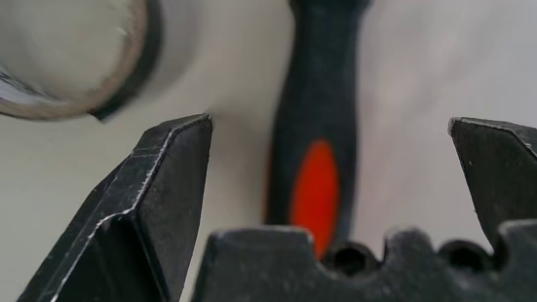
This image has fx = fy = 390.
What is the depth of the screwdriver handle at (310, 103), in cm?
11.1
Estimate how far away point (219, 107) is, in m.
0.113
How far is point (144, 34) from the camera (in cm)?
9.9
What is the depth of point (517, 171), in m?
0.075
